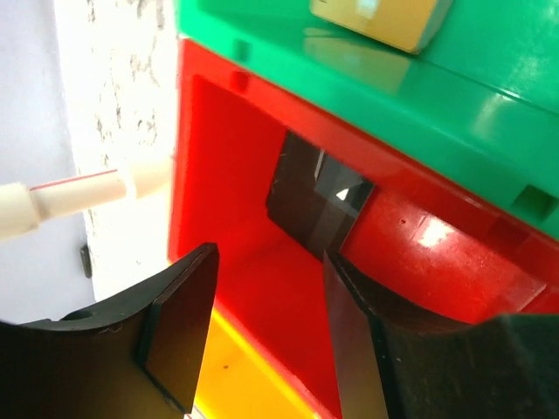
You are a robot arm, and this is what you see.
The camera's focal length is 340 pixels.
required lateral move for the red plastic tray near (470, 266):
right
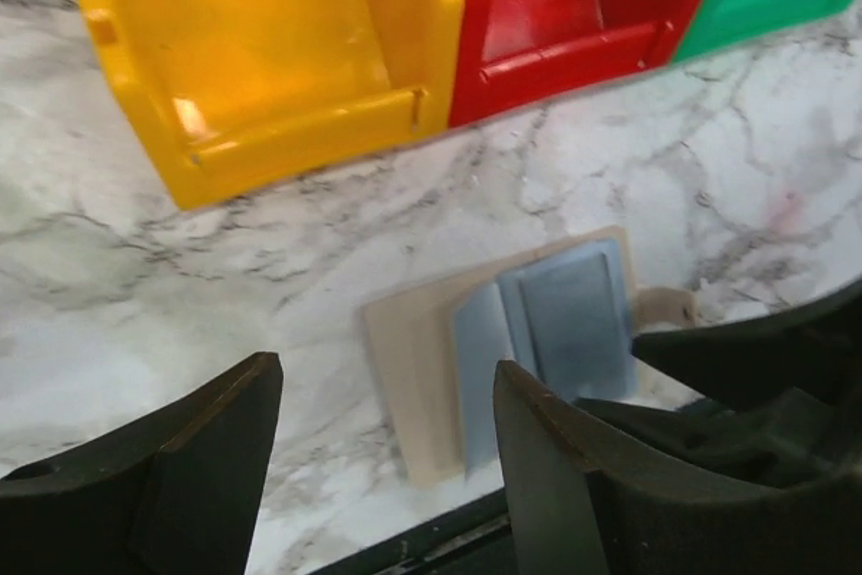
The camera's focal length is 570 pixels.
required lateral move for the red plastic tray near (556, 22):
right
